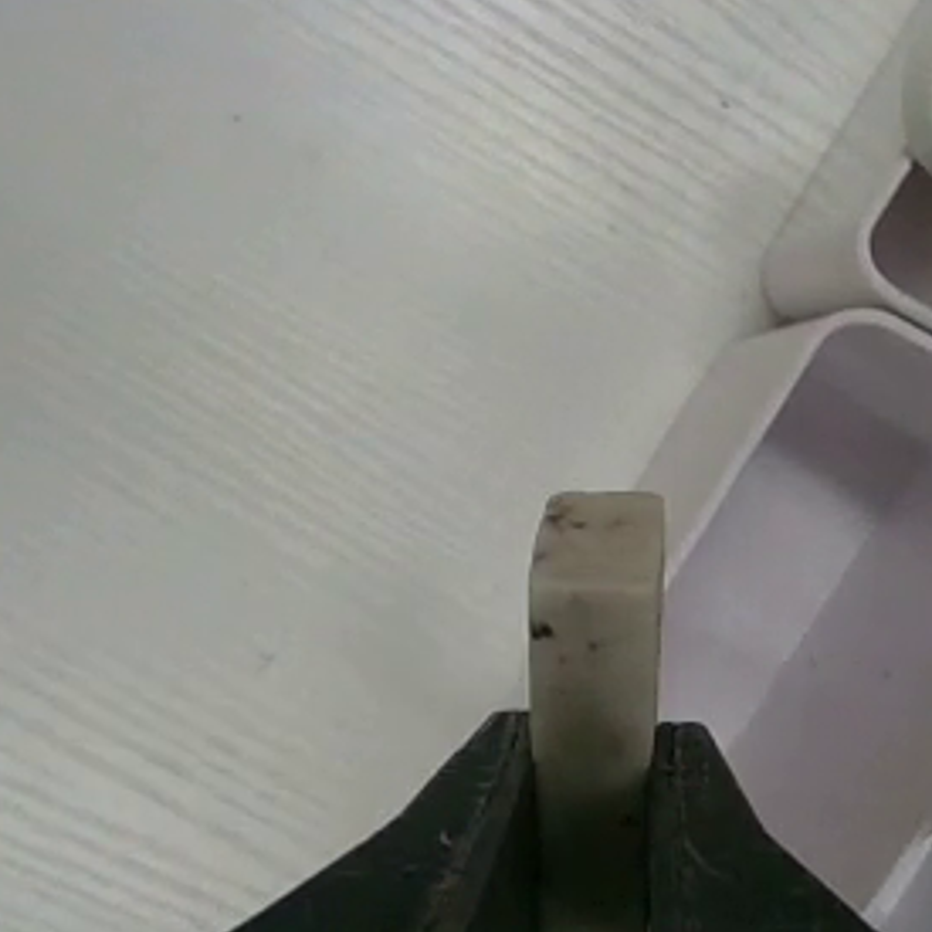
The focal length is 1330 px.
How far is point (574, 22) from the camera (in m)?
0.25
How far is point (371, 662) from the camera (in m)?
0.27
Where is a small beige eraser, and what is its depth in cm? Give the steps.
Pixel: (598, 547)
Endpoints: (533, 754), (649, 754)
Size in pixels = 649 - 533 = 116 px
Actual size ≈ 1.1 cm
Distance = focal length · actual size / size in pixels = 1330 · 1.1 / 116 = 12.6 cm
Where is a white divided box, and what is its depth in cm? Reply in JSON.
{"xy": [899, 496], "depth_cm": 26.6}
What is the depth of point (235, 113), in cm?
24.5
